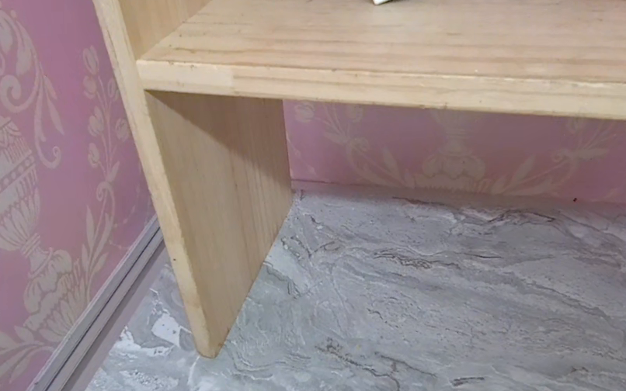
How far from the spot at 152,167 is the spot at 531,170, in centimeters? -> Best guess: 39.3cm.
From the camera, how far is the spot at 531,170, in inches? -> Around 21.2in.
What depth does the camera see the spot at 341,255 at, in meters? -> It's roughly 0.474m from the lens.
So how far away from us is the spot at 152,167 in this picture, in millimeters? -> Roughly 302mm.
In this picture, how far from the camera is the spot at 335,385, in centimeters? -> About 36.1cm from the camera.
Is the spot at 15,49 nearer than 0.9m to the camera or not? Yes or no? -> Yes.
